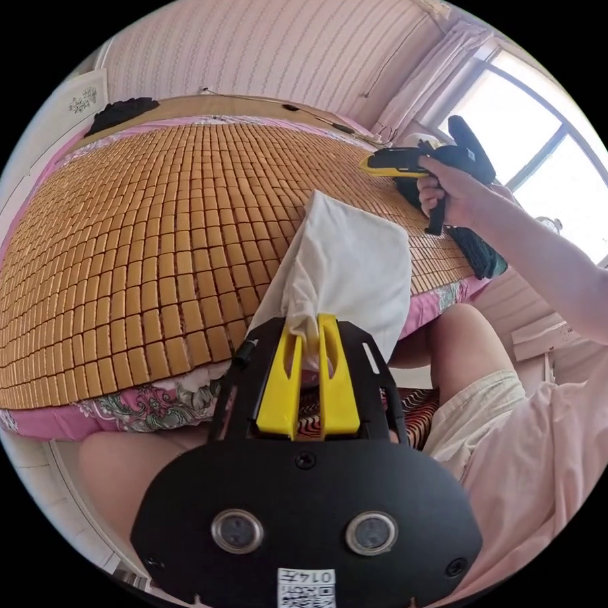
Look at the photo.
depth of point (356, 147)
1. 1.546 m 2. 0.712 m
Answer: 2. 0.712 m
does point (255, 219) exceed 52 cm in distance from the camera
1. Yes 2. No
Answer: 2. No
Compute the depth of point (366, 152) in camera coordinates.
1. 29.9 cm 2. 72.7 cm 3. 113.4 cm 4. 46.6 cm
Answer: 2. 72.7 cm
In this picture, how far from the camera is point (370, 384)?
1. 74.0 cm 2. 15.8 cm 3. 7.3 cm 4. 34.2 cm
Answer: 3. 7.3 cm
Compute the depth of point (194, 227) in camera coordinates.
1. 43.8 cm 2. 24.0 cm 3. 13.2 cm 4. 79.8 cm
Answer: 2. 24.0 cm
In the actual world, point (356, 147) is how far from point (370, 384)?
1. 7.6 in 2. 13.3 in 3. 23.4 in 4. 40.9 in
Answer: 4. 40.9 in
